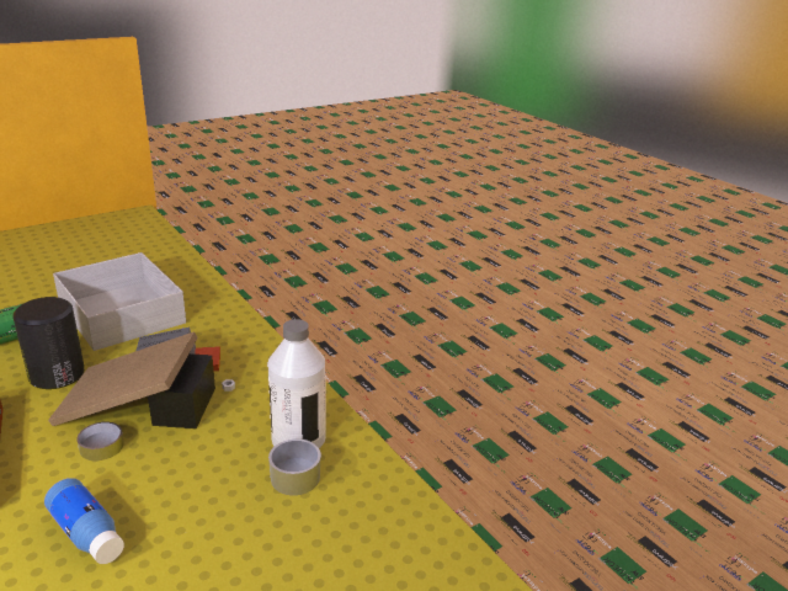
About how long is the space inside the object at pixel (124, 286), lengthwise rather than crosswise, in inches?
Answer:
6.6
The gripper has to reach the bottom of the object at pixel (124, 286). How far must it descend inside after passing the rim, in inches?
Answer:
2.2
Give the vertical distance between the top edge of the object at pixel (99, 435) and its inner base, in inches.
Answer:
0.5
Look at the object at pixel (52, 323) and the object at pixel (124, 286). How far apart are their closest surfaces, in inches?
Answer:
1.4
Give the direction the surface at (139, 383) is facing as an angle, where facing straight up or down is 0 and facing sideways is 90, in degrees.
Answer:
24
